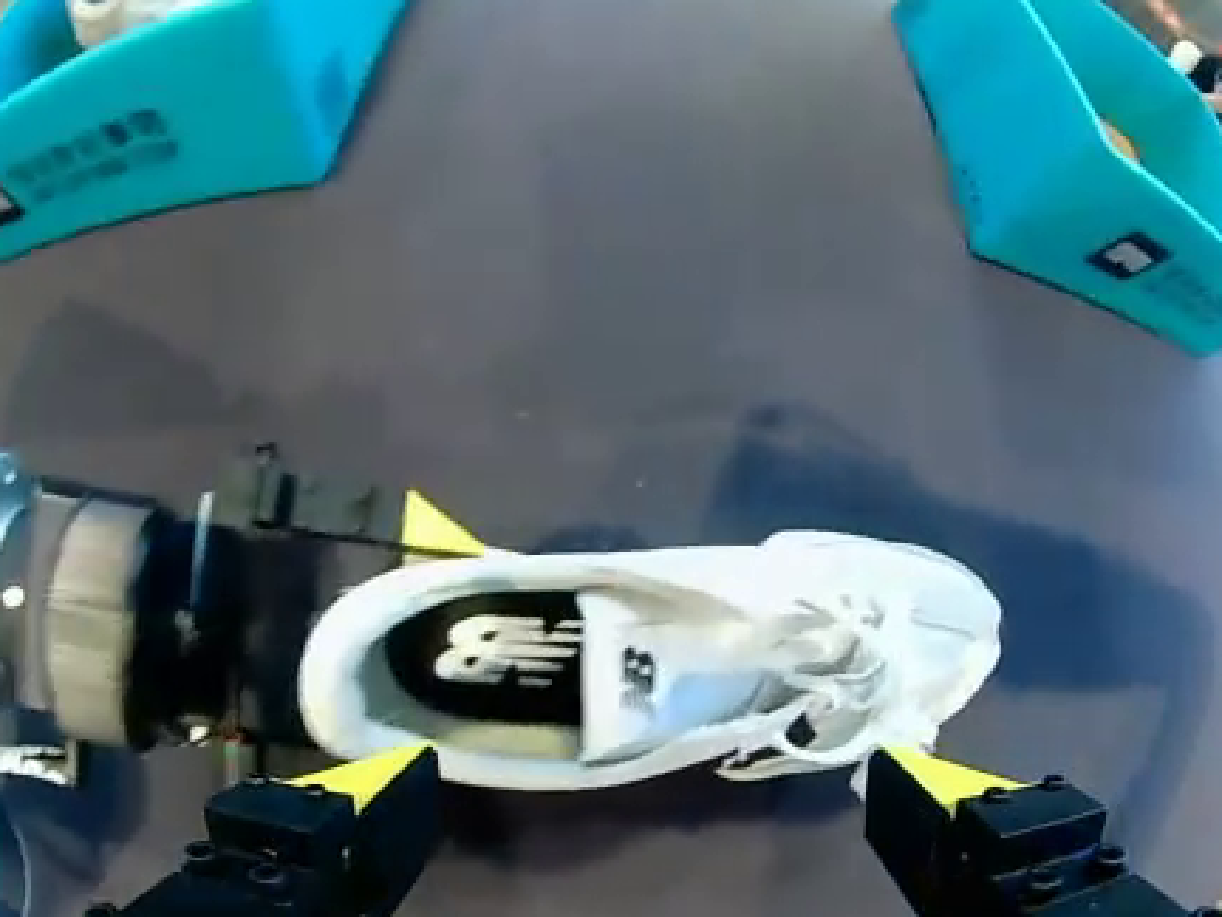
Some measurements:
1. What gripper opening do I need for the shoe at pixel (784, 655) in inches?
2.7 in
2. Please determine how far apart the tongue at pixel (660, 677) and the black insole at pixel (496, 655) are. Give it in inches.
3.0 in
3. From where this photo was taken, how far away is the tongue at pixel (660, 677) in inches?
6.8 in
